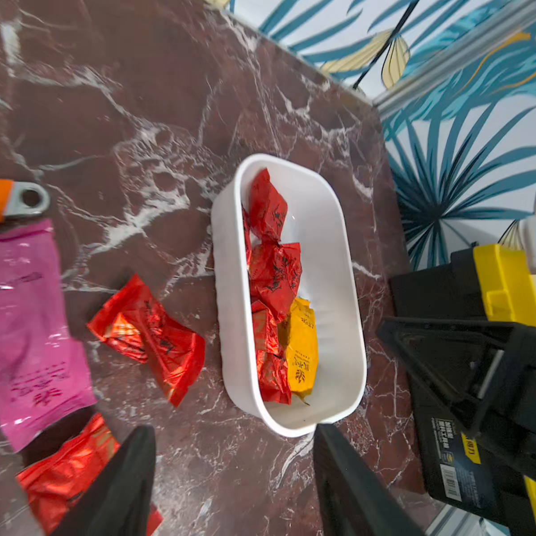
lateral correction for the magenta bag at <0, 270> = left
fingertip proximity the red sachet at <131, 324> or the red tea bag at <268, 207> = red sachet
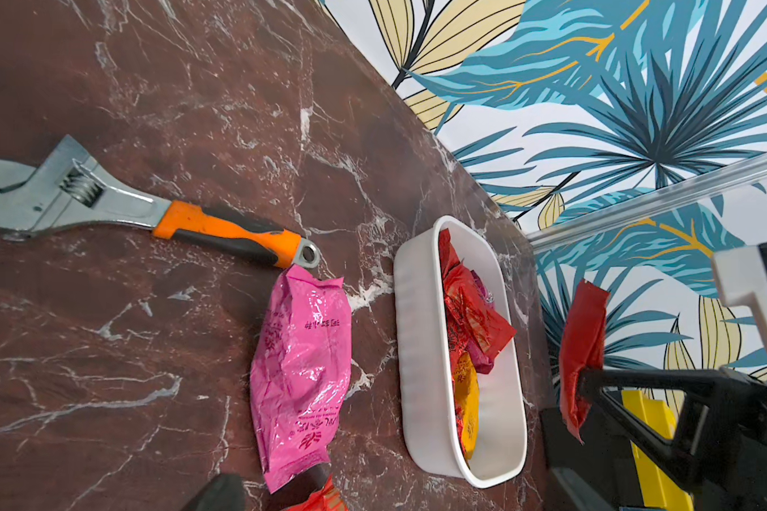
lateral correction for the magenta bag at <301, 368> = left
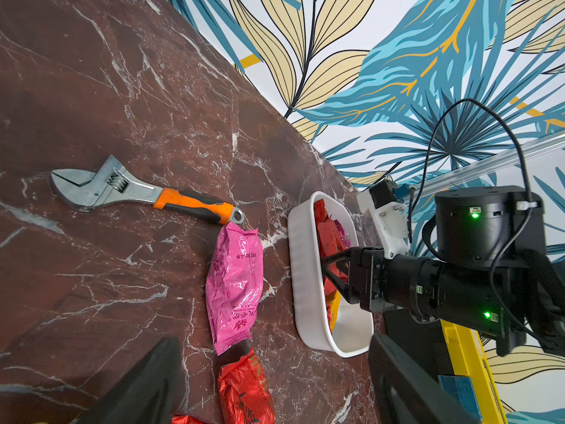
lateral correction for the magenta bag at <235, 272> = left
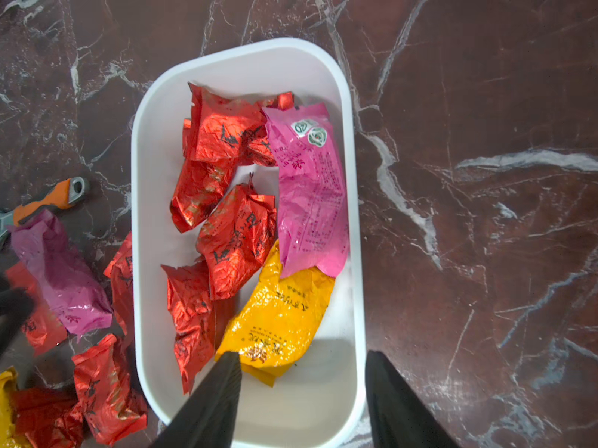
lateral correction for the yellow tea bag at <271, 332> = left
